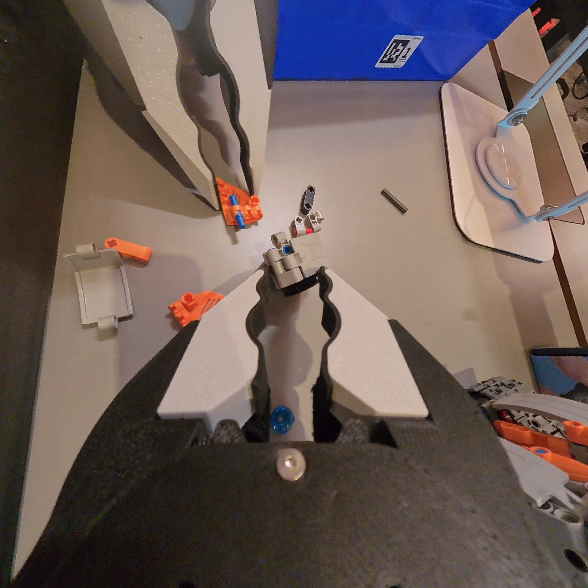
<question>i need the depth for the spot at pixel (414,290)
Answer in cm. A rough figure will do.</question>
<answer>23 cm</answer>
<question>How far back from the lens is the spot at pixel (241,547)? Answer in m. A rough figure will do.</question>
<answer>0.04 m</answer>
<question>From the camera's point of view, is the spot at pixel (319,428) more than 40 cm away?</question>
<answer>no</answer>
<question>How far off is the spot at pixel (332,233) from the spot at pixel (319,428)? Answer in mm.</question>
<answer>150 mm</answer>
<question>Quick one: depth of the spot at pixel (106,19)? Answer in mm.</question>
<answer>106 mm</answer>
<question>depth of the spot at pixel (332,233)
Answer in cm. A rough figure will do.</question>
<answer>21 cm</answer>
